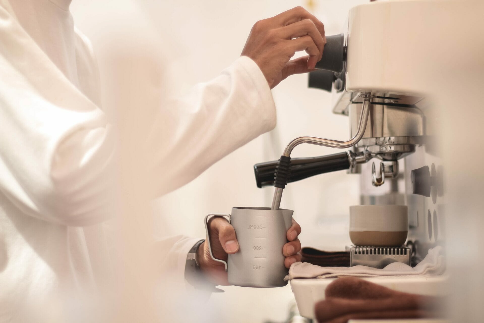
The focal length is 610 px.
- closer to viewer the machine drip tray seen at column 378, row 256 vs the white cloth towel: The white cloth towel.
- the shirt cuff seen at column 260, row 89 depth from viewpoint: 81.2 cm.
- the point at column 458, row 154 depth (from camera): 61.7 cm.
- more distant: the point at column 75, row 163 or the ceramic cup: The ceramic cup.
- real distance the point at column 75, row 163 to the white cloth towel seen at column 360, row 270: 37.5 cm.
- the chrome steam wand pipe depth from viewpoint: 84.4 cm.
